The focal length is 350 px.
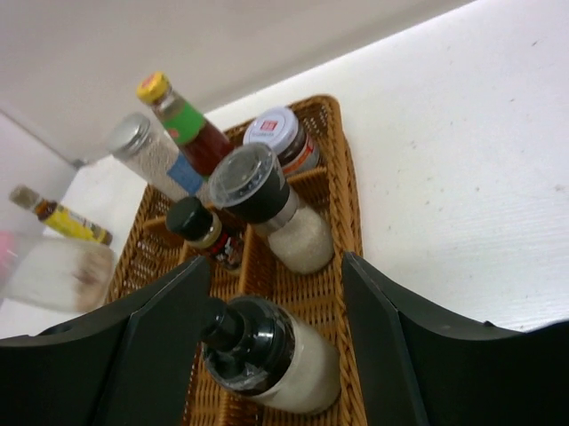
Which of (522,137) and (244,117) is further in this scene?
(244,117)

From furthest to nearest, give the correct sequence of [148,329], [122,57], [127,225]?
[122,57] → [127,225] → [148,329]

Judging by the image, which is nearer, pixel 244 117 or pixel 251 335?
pixel 251 335

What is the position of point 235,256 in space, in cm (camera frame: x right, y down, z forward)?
(-5.3, 4.2, 36.5)

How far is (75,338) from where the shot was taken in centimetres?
6.3

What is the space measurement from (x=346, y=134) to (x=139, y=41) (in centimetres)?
41.4

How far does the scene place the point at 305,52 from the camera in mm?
602

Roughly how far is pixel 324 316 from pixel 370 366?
8.58 inches

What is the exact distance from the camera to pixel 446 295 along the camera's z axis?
28.5 cm

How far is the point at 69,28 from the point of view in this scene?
59.1cm

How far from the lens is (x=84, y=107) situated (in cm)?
73.8

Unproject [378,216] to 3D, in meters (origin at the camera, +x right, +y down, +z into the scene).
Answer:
(0.095, 0.001, 0.360)

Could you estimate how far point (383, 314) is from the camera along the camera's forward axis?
8.7 cm

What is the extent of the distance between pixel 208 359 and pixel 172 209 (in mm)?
169

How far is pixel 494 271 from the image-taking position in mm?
279

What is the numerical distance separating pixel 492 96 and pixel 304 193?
23.1cm

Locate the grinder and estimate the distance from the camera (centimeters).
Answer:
[268, 351], 20.1 centimeters

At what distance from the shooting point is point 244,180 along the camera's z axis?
0.263 metres
